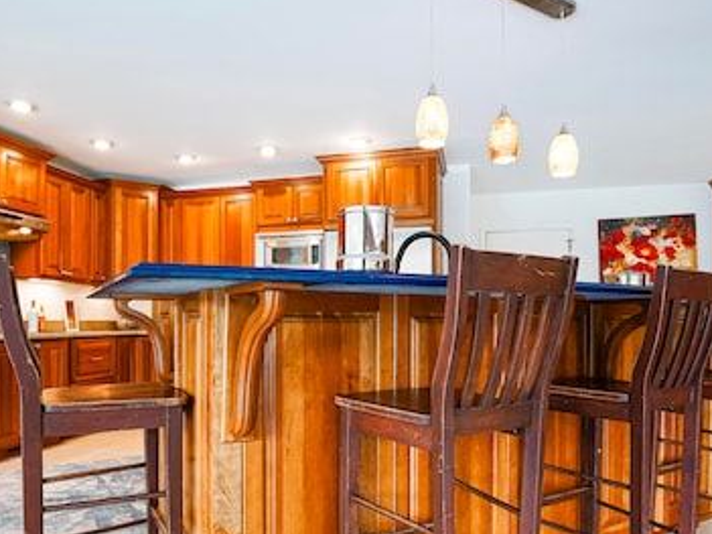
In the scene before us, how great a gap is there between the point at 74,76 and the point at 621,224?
17.0 feet

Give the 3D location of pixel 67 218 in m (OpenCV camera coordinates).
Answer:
(-2.51, -0.40, 4.74)

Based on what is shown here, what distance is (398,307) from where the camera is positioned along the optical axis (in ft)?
5.25

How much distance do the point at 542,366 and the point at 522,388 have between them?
0.23 feet

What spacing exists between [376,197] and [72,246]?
8.84 ft

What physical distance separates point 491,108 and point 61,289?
401 centimetres

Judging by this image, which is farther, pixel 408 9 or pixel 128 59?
pixel 128 59

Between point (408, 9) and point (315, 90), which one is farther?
point (315, 90)

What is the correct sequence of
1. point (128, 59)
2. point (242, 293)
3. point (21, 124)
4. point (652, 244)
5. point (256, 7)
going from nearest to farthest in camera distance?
point (242, 293)
point (256, 7)
point (128, 59)
point (21, 124)
point (652, 244)

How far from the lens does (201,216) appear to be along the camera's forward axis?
5387 mm

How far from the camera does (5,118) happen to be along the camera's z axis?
3.94 m

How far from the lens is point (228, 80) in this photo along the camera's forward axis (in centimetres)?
338

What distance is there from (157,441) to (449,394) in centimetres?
109

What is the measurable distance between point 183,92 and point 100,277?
2.30 m

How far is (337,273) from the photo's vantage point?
120 cm

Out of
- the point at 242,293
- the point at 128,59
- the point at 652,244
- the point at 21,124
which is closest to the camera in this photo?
the point at 242,293

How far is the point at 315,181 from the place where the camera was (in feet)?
16.3

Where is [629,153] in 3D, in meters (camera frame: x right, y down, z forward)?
(2.35, -0.94, 4.82)

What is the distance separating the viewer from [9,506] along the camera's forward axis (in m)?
2.57

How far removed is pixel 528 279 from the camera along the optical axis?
47.0 inches

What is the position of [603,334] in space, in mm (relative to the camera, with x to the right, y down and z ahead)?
(982, 277, 2147)

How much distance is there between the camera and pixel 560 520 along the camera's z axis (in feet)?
6.32

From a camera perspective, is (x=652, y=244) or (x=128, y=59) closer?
(x=128, y=59)
